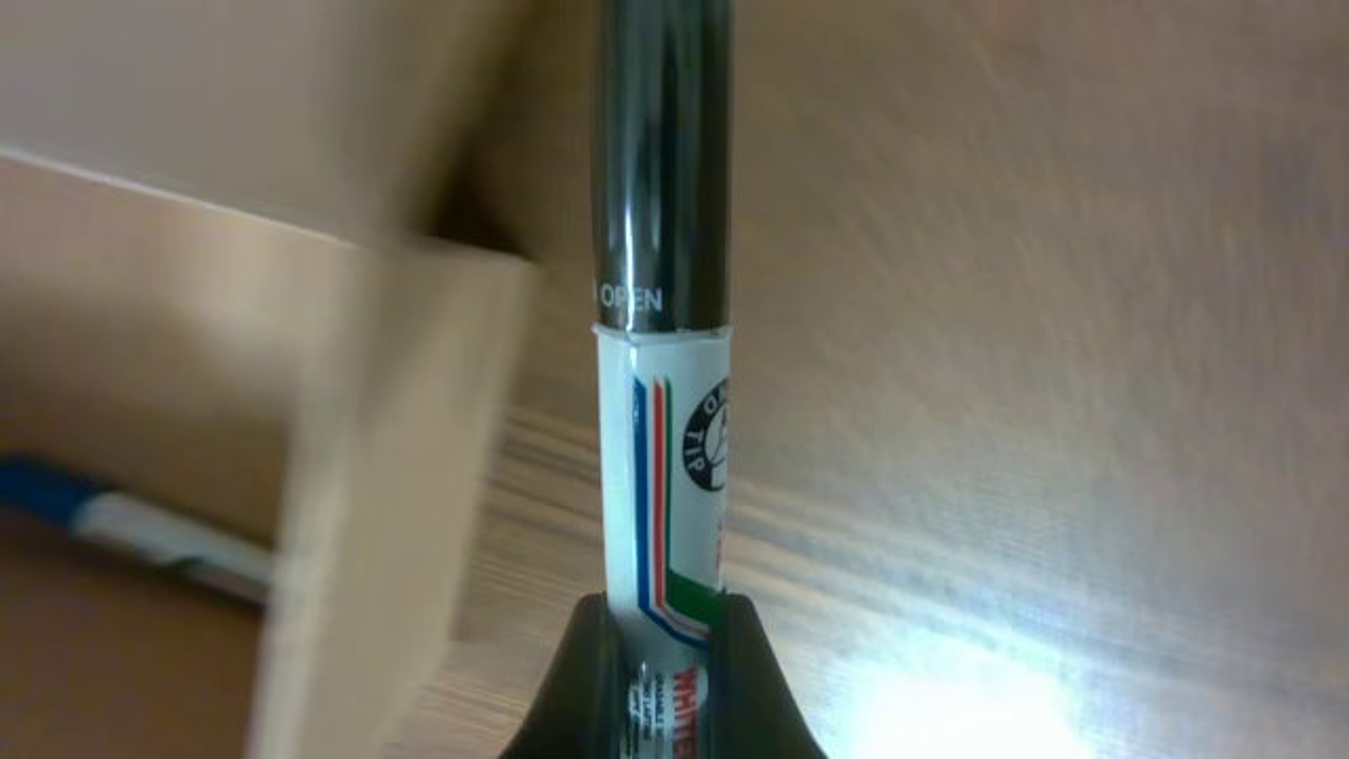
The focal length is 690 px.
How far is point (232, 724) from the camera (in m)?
0.173
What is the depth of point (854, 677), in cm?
22.2
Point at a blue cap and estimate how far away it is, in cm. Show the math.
Position in the image: (45, 492)
Edge pixels: (39, 515), (57, 468)
Size in pixels = √((57 − 39)² + (515 − 468)²) = 50 px
Actual size ≈ 1.5 cm
Depth = focal length × actual size ÷ size in pixels = 690 × 1.5 ÷ 50 = 20.7 cm
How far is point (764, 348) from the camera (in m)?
0.207
